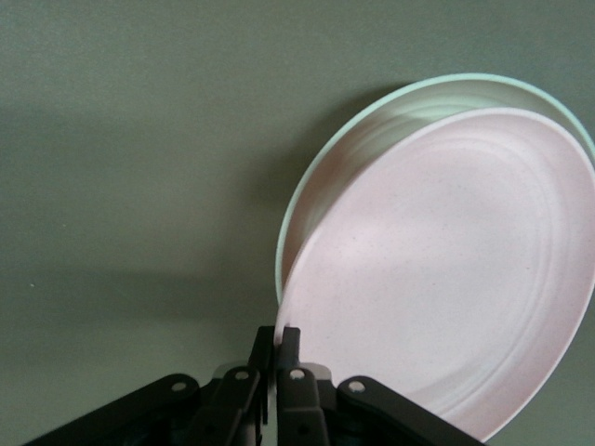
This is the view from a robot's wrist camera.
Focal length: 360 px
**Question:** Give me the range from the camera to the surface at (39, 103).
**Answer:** Around 17.1cm

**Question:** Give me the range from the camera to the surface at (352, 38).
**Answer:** Around 18.5cm

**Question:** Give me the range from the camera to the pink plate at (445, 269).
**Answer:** Around 20.0cm

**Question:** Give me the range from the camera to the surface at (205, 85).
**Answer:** Around 18.0cm

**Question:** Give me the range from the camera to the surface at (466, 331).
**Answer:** Around 21.4cm

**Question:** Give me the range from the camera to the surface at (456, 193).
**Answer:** Around 18.5cm

